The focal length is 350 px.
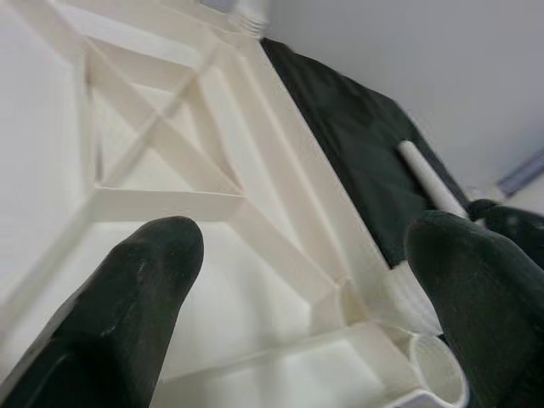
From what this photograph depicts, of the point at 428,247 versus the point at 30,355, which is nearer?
the point at 30,355

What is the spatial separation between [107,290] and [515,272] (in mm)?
75

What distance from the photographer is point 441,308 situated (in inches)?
3.42

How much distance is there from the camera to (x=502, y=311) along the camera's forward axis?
65 millimetres

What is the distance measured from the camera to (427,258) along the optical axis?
0.303 feet

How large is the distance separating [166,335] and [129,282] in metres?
0.024

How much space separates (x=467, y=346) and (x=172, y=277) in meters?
0.069

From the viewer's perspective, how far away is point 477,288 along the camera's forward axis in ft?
0.236

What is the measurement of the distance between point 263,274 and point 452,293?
160 millimetres

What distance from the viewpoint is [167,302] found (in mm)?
80

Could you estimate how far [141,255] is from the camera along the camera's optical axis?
7.0 centimetres

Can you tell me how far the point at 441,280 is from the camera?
0.283 ft

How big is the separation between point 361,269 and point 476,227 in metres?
0.180

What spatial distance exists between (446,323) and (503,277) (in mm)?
25

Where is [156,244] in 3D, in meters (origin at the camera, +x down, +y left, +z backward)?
(0.009, 0.026, -0.077)

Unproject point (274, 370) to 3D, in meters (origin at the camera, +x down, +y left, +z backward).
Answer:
(0.088, 0.001, -0.181)

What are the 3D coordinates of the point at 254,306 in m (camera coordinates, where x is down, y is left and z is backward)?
(0.064, 0.013, -0.213)

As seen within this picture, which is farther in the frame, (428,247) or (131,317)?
(428,247)

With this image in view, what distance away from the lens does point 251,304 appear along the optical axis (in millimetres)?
212

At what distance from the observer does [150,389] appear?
0.233 feet
